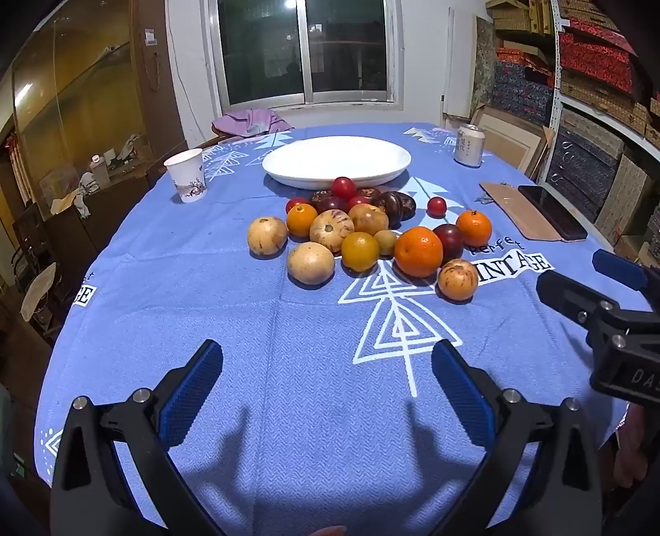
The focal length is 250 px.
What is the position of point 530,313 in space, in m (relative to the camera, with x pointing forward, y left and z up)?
(0.184, -0.198, -0.041)

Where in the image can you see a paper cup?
(188, 175)

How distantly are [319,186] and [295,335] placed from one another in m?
0.22

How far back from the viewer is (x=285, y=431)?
0.14 m

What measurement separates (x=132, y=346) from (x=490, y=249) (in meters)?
0.40

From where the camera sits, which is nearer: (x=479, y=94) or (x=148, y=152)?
(x=148, y=152)

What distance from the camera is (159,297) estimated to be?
0.23m

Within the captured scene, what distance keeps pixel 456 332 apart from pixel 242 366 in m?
0.17

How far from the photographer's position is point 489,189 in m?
0.36

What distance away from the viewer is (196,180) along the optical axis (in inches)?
14.86

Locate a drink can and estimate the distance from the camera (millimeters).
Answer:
[468,144], 424 millimeters

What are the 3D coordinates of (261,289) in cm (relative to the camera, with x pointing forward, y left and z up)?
(23.4, 6.1, -1.7)

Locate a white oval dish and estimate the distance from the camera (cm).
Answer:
[289, 167], 43.7 cm

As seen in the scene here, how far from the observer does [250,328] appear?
20.1cm

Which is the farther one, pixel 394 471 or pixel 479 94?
pixel 479 94

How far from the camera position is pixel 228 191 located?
404 mm

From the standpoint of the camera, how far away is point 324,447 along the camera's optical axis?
5.14 inches

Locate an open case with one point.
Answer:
(551, 212)

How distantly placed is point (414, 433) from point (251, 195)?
0.38 meters

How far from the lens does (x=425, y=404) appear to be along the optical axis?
0.476 feet

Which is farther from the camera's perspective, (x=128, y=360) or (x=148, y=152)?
(x=148, y=152)
